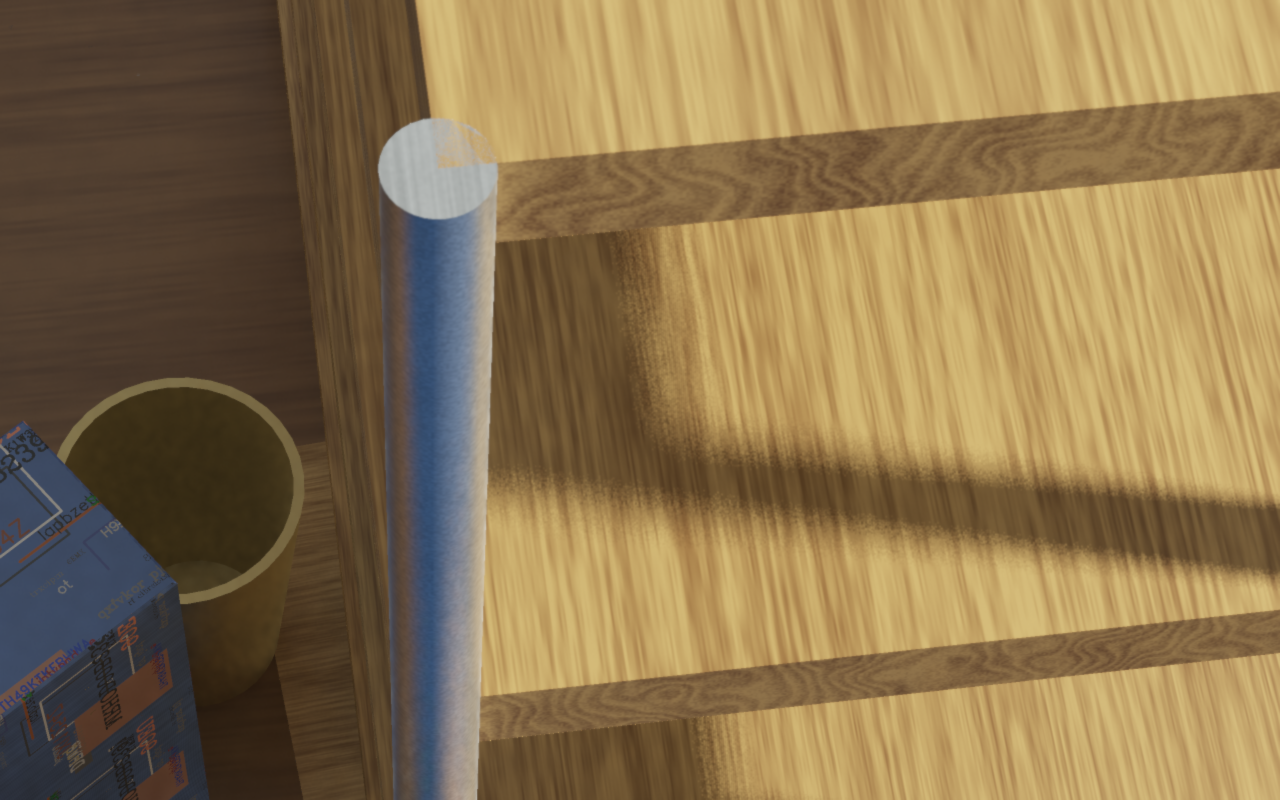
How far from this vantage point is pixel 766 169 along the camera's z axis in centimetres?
40.3

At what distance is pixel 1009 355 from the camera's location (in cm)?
56.0

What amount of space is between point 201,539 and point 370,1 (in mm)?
475

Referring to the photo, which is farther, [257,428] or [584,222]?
[257,428]

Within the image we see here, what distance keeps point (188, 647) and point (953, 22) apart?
1.988 ft

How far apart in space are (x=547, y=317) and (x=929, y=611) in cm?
7.8

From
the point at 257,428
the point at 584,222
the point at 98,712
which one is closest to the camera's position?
the point at 584,222

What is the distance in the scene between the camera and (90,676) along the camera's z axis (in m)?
0.857

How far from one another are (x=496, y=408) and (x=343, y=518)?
49.9 cm

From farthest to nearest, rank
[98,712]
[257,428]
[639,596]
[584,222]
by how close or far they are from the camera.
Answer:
[257,428] → [98,712] → [639,596] → [584,222]

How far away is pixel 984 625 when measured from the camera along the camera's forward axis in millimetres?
537

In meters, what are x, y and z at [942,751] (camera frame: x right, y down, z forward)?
(0.060, 0.070, 0.690)

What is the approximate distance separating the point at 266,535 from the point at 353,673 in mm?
48

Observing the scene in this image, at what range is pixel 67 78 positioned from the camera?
3.720ft

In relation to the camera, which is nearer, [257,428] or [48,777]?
[48,777]

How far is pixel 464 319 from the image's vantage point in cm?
41.2

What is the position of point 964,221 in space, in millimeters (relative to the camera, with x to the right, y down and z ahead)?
(53, -29, 571)

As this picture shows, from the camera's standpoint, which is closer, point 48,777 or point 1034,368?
point 1034,368

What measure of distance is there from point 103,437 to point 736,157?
1.973 feet

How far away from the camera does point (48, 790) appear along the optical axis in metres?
0.889

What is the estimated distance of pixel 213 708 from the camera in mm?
1032

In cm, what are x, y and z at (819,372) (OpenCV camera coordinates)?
(2.9, -0.4, 55.6)

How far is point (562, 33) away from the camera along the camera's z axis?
40.2 centimetres
